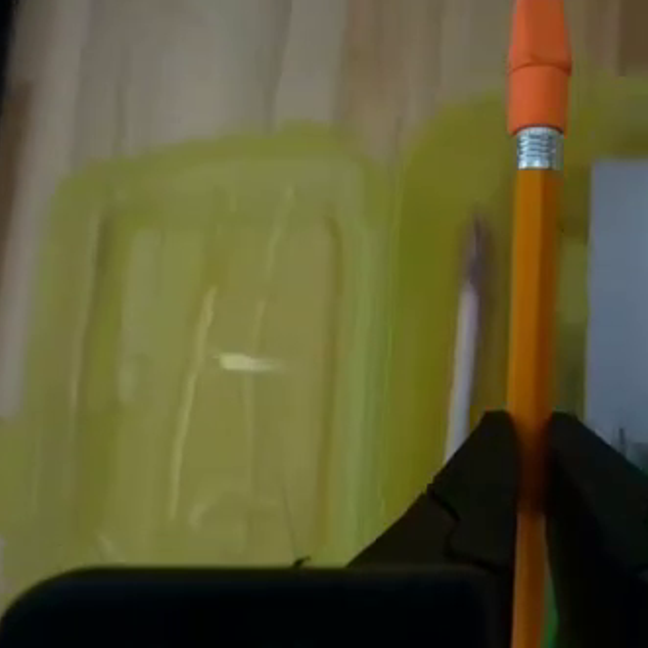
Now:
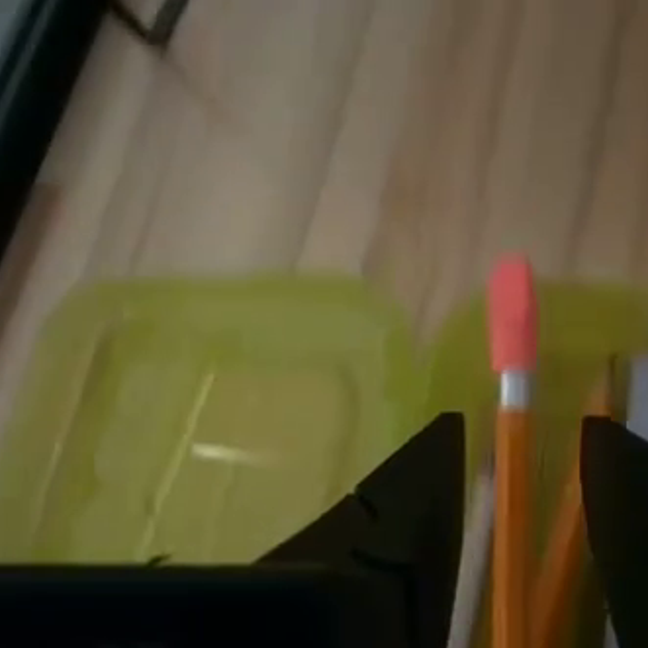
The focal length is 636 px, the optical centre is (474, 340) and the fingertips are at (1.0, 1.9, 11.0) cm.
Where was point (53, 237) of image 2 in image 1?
[36, 130]
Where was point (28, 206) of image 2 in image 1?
[4, 102]
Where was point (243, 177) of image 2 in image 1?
[209, 36]
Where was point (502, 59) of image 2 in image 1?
out of view
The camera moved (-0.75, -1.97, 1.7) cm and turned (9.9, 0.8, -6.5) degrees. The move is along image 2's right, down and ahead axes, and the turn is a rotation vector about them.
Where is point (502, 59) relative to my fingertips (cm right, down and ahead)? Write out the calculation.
Same point in image 1: out of view, so can't triangulate
Depth: about 21.2 cm
Right of the camera = (x - centre x) * depth / focal length = (502 - 474) * 21.2 / 636 = 0.9 cm
Down from the camera = (y - centre y) * depth / focal length = (59 - 340) * 21.2 / 636 = -9.4 cm
From the fingertips = (right, down, depth) - fingertips = (0.9, -9.4, 21.2) - (1.0, 1.9, 11.0) = (-0.1, -11.3, 10.2) cm
Between the fingers? no
